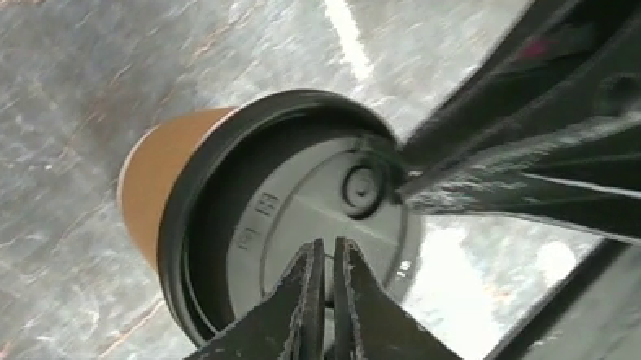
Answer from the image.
**how far is the lid at <295, 215> away from the gripper tips
(Unit: inches)**
1.0

